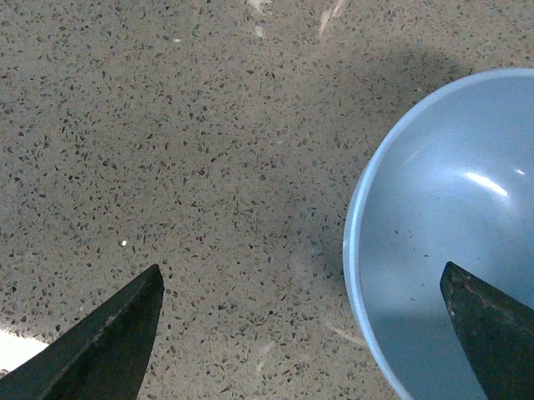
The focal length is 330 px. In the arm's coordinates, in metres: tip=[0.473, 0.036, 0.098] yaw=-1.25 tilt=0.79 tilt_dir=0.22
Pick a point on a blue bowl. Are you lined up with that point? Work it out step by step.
Blue bowl: pixel (444, 193)
Spot straight below the gripper: (271, 280)
Gap right in the picture ≈ 0.088 m
Gap up in the picture ≈ 0.045 m
Picture right, in the arm's axes = (cos(yaw), sin(yaw)) = (cos(-1.25), sin(-1.25)) = (0.315, -0.949)
Picture up, in the arm's axes = (-sin(yaw), cos(yaw)) = (0.949, 0.315)
Move = gap right × picture right + gap up × picture up = 0.088 × (0.315, -0.949) + 0.045 × (0.949, 0.315) = (0.070, -0.069) m
Goal = tip + move = (0.473, 0.036) + (0.070, -0.069) = (0.543, -0.033) m
Distance to move = √(0.070² + (-0.069)²) = 0.098 m
Lined up (within 0.02 m)? 0.098 ≥ 0.02, so no
